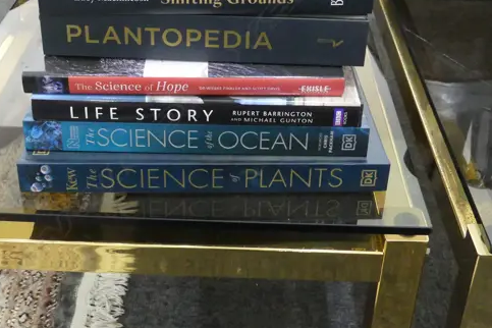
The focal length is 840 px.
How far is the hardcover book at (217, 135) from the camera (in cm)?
78.6
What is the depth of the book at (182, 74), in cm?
76.6
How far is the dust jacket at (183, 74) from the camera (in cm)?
76.6
